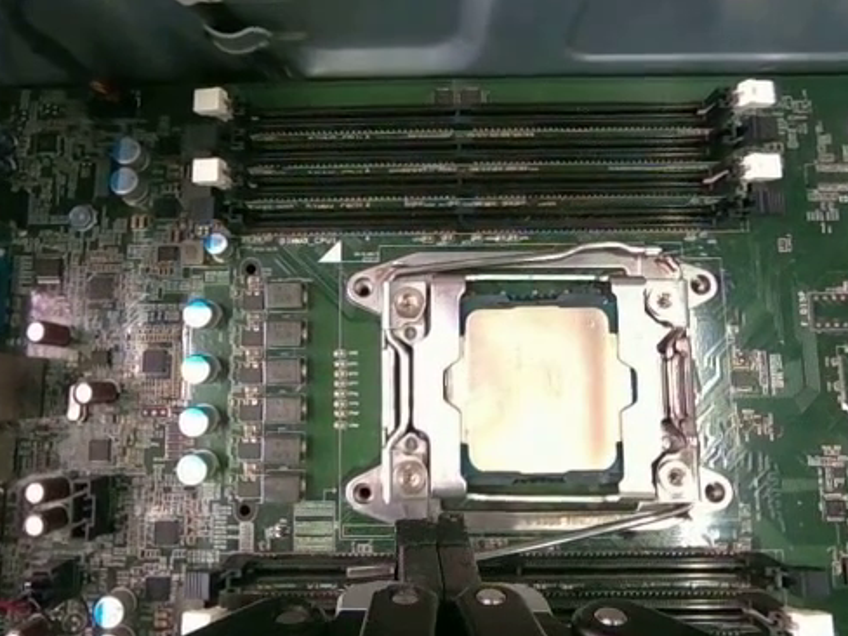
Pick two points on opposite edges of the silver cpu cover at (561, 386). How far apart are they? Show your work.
True span ≈ 8.3 cm
Endpoints: (383, 396), (692, 380)
Apparent span = √((692 − 383)² + (396 − 380)²) = 309 px
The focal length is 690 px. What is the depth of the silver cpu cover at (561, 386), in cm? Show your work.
Distance from the camera = focal length × true span / apparent span = 690 × 8.3 / 309 = 18.5 cm
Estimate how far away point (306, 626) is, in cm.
10.3
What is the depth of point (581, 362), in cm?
18.2
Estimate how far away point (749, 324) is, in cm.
19.0
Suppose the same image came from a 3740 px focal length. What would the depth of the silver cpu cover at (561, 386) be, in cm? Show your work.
Distance from the camera = focal length × true span / apparent span = 3740 × 8.3 / 309 = 100.5 cm
